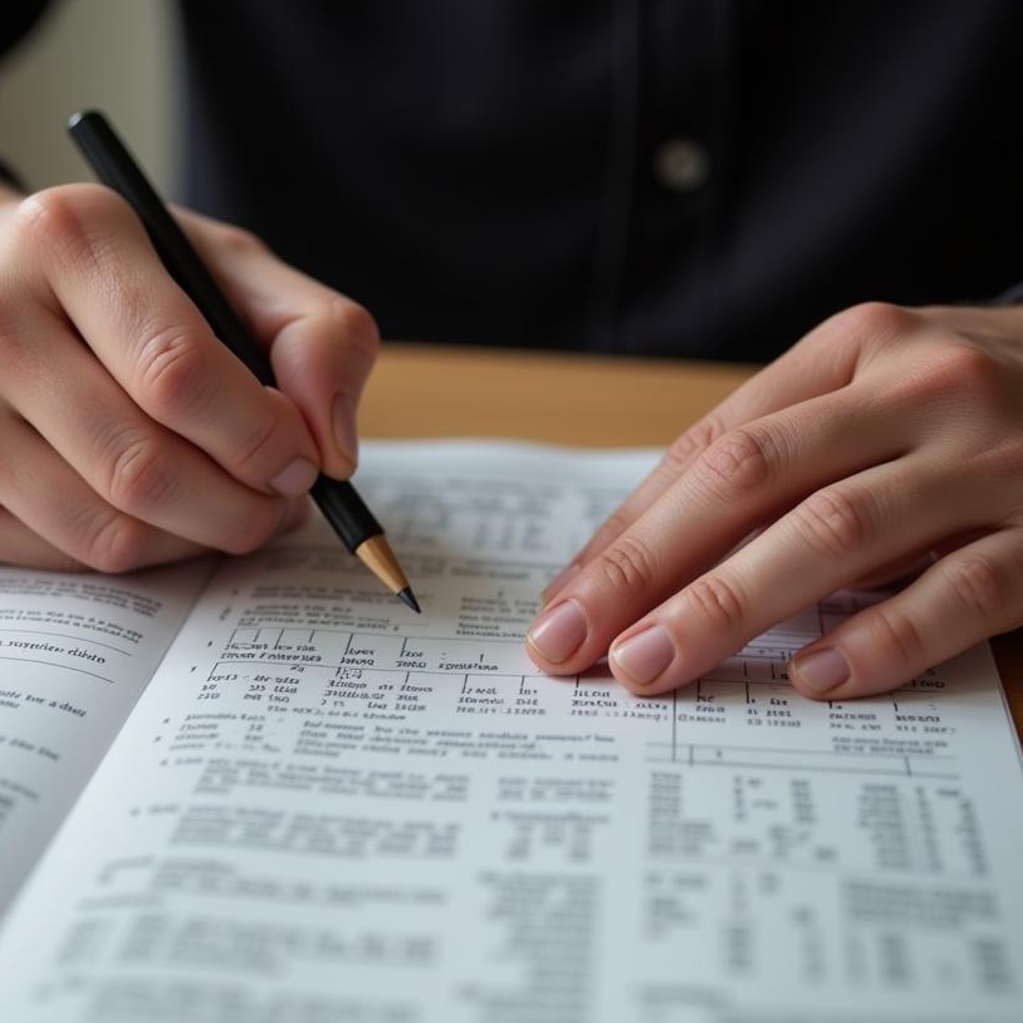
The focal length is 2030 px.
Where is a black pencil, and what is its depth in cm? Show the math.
Pixel: (233, 336)
Endpoints: (82, 116), (415, 610)
Apparent size = √((415 - 82)² + (610 - 116)²) = 596 px
True size ≈ 13.5 cm
Distance from the camera = focal length · true size / apparent size = 2030 · 13.5 / 596 = 46.0 cm
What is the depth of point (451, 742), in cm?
40.1
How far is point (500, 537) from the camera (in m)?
0.48
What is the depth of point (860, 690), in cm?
41.1
